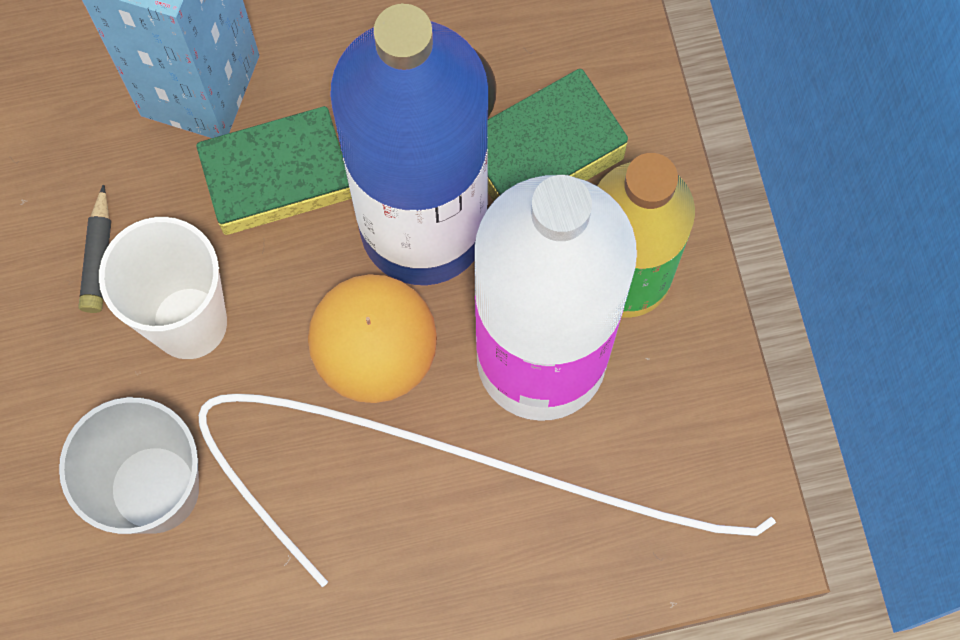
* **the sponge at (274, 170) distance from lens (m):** 1.16
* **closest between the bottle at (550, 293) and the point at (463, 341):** bottle at (550, 293)
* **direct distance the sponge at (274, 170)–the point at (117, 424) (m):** 0.20
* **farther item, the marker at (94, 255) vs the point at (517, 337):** marker at (94, 255)
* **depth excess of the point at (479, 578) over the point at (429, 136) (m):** 0.18
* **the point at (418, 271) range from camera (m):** 1.14
